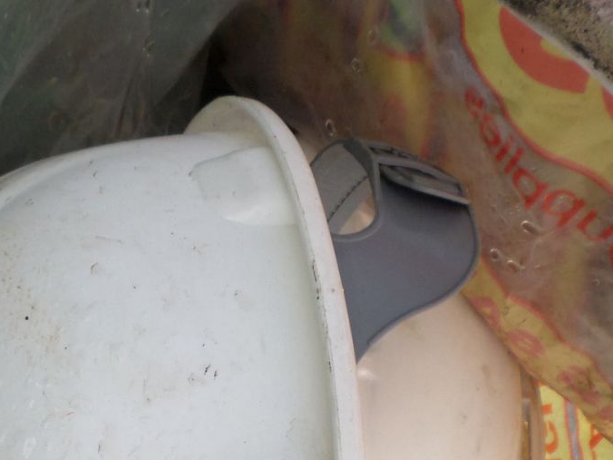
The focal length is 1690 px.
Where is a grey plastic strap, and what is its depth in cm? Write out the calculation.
Location: (394, 235)
Edges: (370, 142), (412, 313)
Apparent size = √((412 − 370)² + (313 − 142)²) = 176 px
Actual size ≈ 6.3 cm
Distance from the camera = focal length × actual size ÷ apparent size = 1690 × 6.3 ÷ 176 = 60.5 cm
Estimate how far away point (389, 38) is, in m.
0.72
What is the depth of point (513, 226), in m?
0.74
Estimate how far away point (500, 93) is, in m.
0.69
